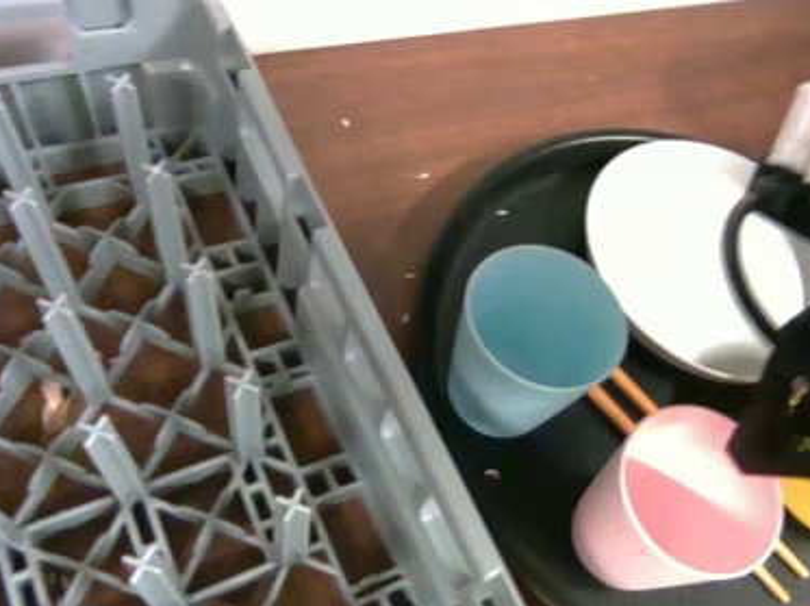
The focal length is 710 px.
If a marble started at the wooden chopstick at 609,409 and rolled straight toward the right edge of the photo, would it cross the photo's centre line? no
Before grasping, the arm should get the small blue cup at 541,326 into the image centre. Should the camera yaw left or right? right
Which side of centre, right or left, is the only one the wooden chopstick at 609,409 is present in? right
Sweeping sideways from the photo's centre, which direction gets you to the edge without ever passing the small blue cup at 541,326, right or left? left
